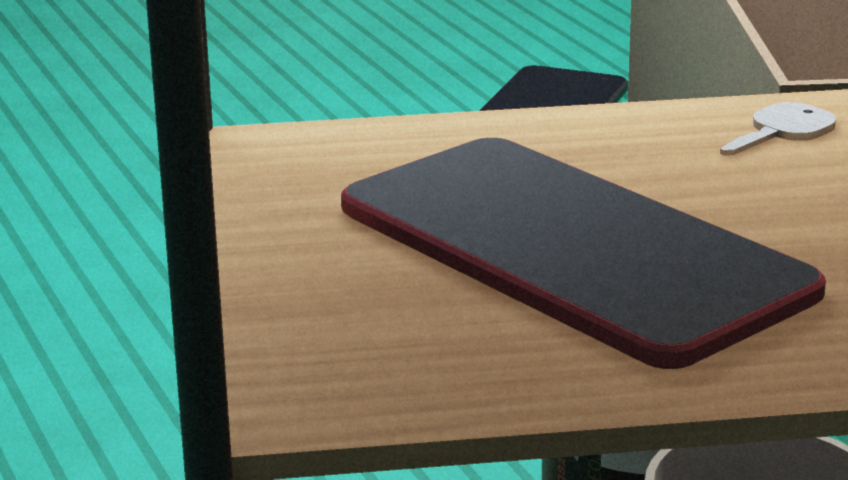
Between the phone at (x=586, y=250) and the spot at (x=104, y=238), the one lying at greater depth is the spot at (x=104, y=238).
Between the key at (x=784, y=125) and the spot at (x=292, y=74), the one lying at greater depth is the spot at (x=292, y=74).
Between the spot at (x=642, y=370) and the spot at (x=786, y=117), the one lying at greater depth is the spot at (x=786, y=117).
The spot at (x=778, y=465) has a depth from the camera of 682 millimeters.
